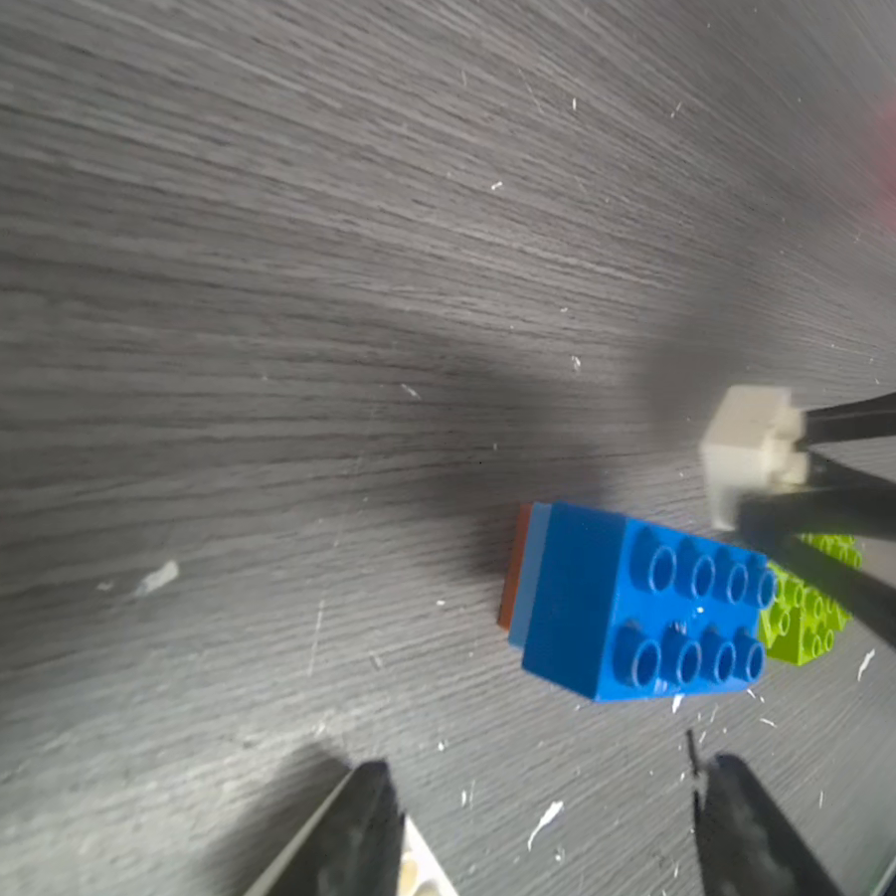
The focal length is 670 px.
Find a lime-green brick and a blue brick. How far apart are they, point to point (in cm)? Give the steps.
Lime-green brick: at (802, 620), depth ≈ 28.4 cm
Blue brick: at (642, 603), depth ≈ 15.1 cm
Gap in the image plane ≈ 9.7 cm
Depth gap = 28.4 − 15.1 = 13.3 cm
Distance = √(gap in the image plane² + depth gap²) = √(9.7² + 13.3²) = 16.5 cm
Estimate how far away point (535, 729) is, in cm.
18.9
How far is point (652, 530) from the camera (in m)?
0.151
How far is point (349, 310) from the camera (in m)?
0.141
